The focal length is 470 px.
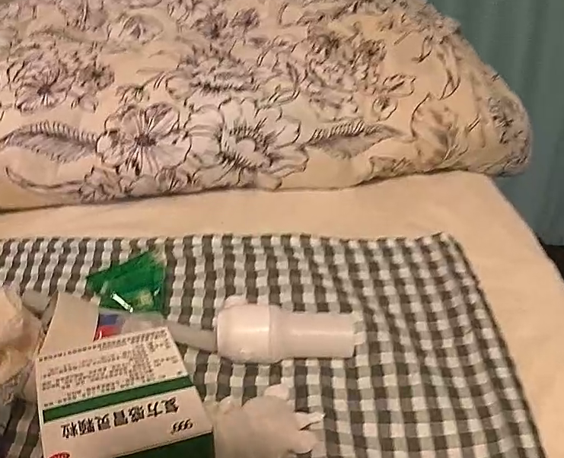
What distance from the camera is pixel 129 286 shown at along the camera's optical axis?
360 millimetres

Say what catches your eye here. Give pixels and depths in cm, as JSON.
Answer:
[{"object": "green sachet", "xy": [131, 281], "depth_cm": 36.3}]

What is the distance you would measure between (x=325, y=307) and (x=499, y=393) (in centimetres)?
15.5

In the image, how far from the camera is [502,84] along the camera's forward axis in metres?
0.700

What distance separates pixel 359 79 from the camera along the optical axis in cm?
57.9

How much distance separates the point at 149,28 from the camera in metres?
0.644

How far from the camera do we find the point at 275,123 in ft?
1.735

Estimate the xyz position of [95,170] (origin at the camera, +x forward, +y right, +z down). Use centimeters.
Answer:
(49.5, -20.3, -7.1)

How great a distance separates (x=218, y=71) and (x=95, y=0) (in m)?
0.287

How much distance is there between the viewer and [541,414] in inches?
11.62

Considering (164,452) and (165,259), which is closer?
(164,452)

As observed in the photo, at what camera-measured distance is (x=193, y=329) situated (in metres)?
0.342

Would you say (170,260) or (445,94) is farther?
(445,94)

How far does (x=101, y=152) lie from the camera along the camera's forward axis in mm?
493

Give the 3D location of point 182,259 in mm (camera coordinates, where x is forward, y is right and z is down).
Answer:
(425, -91, 27)

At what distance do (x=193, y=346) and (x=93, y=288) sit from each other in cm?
10.5

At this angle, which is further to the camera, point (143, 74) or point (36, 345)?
point (143, 74)

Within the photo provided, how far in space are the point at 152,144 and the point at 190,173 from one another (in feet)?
0.174
